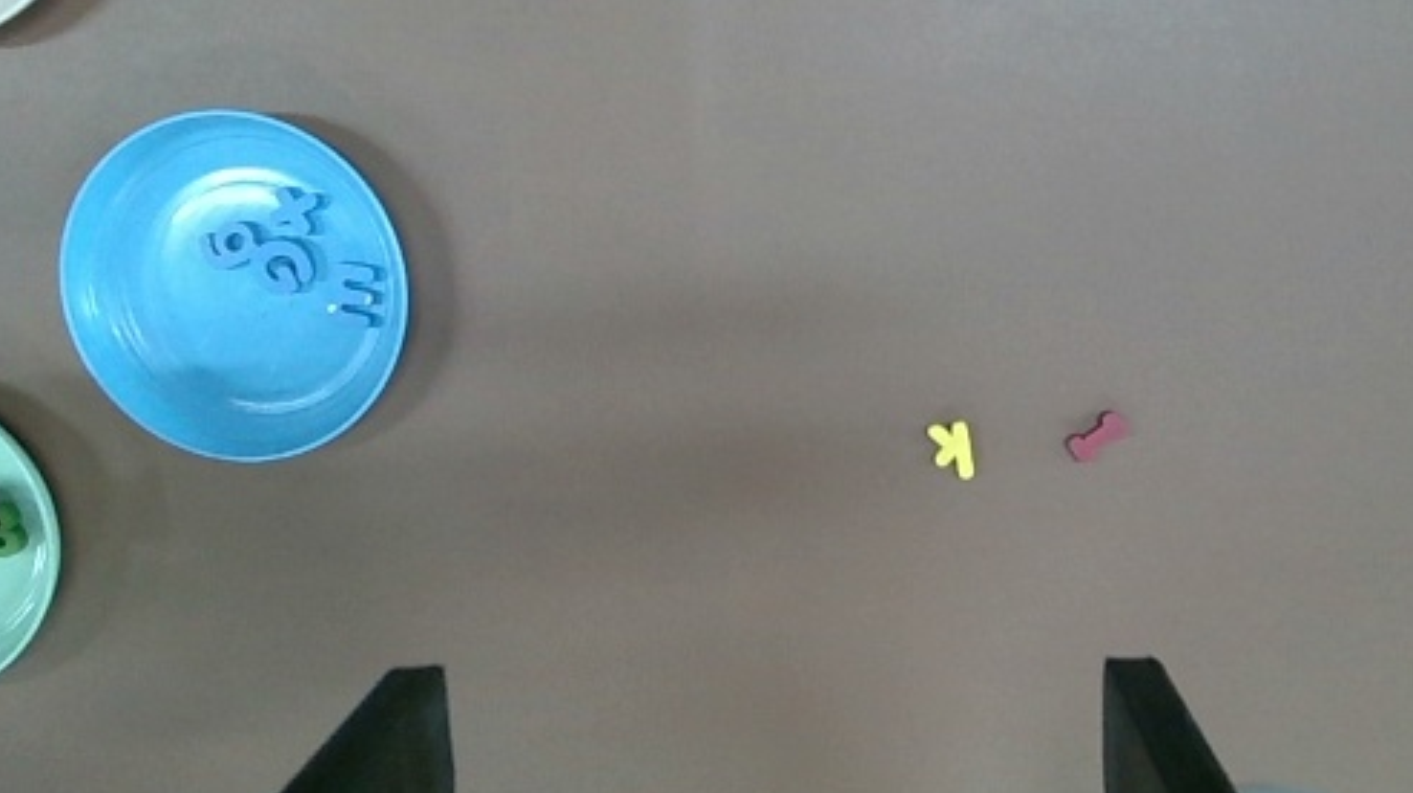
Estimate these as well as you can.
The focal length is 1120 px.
**If the image were rotated by two quarter turns, would the blue plate at pixel (x=234, y=280) sit on the right or left?**
right

**If one sentence says the blue plate at pixel (x=234, y=280) is not left of centre and another says the blue plate at pixel (x=234, y=280) is not right of centre, which sentence is wrong, the first or the second?**
the first

